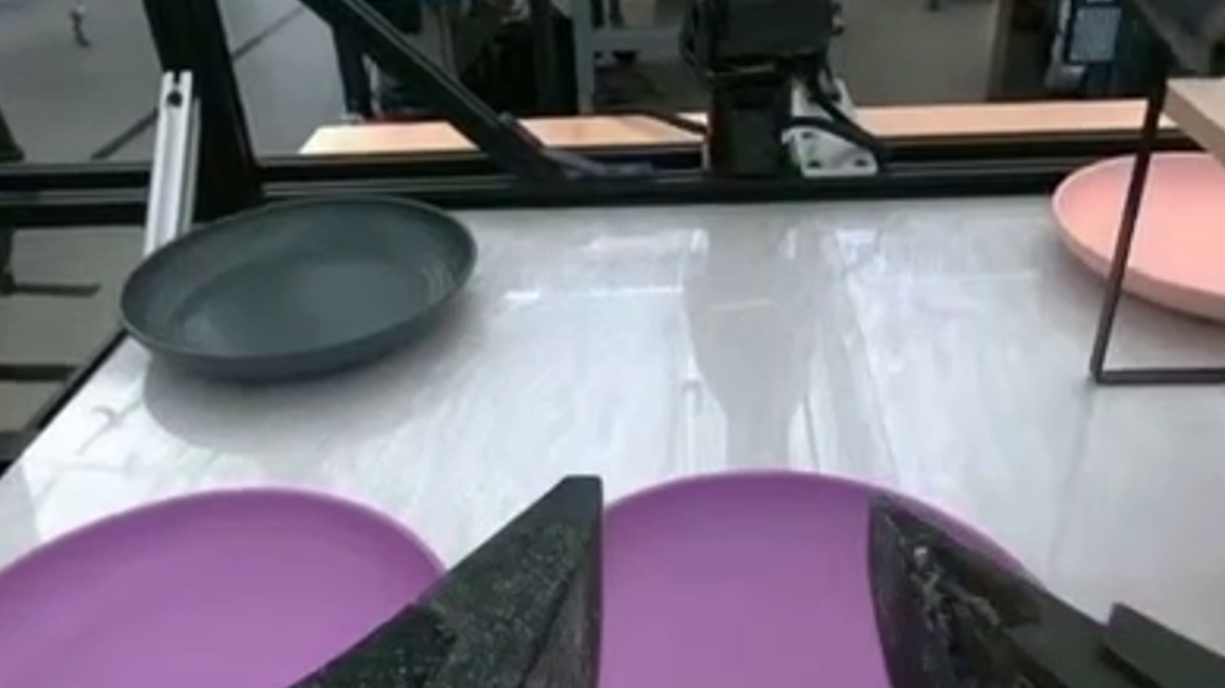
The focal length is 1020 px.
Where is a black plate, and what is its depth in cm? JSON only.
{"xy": [299, 287], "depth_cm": 60.4}
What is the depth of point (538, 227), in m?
0.66
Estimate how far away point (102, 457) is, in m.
0.47
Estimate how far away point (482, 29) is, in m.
2.81
